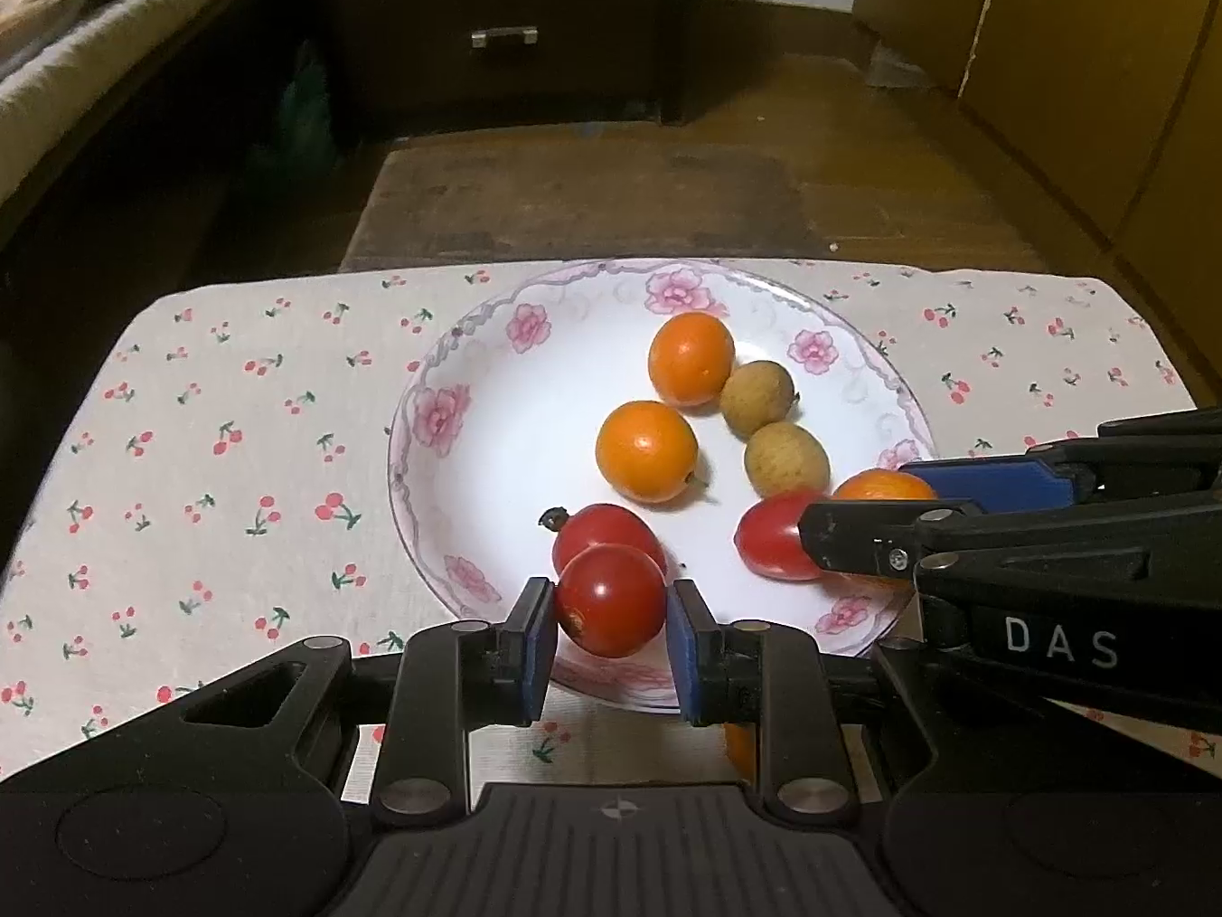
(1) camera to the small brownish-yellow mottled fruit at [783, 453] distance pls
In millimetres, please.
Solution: Roughly 219 millimetres.
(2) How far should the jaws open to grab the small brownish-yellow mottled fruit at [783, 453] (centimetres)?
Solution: My estimate is 2.8 centimetres.
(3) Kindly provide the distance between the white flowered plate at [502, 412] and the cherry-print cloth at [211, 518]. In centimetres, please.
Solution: About 12.2 centimetres apart.
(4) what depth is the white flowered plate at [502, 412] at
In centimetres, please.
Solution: Maybe 25.0 centimetres.
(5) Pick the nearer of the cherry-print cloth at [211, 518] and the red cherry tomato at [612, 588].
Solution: Looks like the red cherry tomato.
